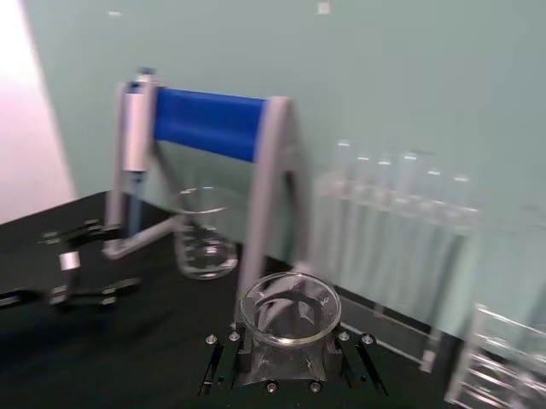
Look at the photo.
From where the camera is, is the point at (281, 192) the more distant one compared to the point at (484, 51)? yes
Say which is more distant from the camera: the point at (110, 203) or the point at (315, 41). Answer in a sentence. Of the pair the point at (110, 203) and the point at (315, 41), the one farther out is the point at (110, 203).
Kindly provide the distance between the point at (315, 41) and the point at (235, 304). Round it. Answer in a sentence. The direct distance between the point at (315, 41) and the point at (235, 304) works out to 35 centimeters.
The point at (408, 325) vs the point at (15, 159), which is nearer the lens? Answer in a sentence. For the point at (408, 325) versus the point at (15, 159), closer to the camera is the point at (408, 325).
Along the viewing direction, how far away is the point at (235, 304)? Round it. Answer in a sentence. Judging by eye, the point at (235, 304) is 46 centimeters from the camera.
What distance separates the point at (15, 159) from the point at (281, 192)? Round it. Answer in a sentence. Taking depth into account, the point at (15, 159) and the point at (281, 192) are 80 centimeters apart.
